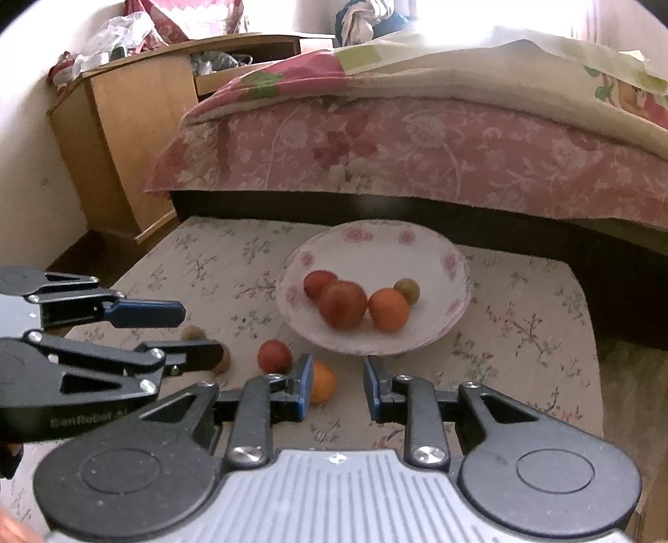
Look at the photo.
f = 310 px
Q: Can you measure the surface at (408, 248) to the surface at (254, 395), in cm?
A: 27.7 cm
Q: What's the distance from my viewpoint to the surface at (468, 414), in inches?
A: Close to 3.0 in.
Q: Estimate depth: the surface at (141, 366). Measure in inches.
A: 4.6 in or so.
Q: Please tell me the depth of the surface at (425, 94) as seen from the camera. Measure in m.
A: About 0.283 m from the camera.
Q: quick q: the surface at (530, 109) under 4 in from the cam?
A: no
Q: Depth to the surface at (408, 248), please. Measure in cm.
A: Close to 33.1 cm.
